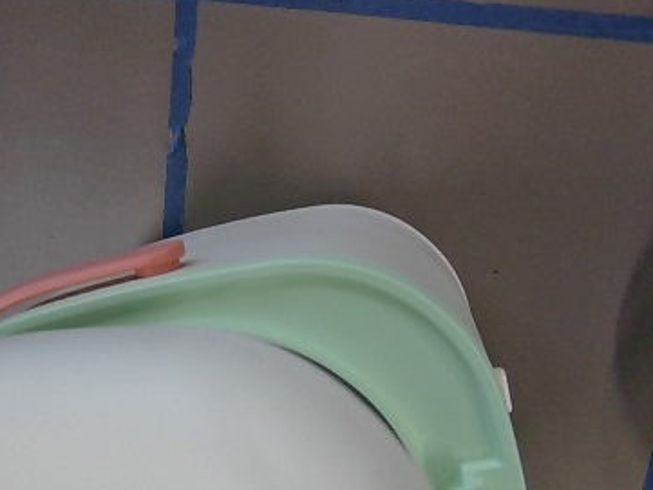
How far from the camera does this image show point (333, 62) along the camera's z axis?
0.372 metres

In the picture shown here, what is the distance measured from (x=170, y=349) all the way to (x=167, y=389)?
0.036ft

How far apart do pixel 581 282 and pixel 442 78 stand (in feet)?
0.363

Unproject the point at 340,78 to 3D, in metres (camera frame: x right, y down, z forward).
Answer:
(0.006, -0.073, 0.373)

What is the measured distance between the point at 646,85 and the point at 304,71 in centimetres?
14.4

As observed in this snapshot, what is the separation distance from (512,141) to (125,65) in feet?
0.577

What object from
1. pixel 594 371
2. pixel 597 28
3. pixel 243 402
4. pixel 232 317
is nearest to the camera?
pixel 243 402

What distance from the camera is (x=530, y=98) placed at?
0.366 meters

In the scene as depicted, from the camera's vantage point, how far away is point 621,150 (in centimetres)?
36.6

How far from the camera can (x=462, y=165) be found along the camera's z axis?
1.230 feet

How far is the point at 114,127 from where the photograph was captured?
0.389m

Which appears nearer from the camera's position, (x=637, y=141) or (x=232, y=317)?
(x=232, y=317)

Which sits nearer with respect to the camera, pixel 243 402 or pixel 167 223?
pixel 243 402

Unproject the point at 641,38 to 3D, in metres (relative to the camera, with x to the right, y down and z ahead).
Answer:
(0.129, -0.085, 0.356)

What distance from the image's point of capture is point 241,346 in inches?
7.74

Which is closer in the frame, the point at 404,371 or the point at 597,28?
the point at 404,371

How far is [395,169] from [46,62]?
0.167m

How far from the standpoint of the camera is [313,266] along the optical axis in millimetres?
231

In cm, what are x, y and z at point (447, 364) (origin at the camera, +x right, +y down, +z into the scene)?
(3.4, 3.4, 23.7)

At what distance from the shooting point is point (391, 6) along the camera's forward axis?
36.4 cm

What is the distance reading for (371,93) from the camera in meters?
0.373

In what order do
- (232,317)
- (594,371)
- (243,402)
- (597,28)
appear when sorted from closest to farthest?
(243,402) → (232,317) → (597,28) → (594,371)

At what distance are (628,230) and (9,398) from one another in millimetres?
275
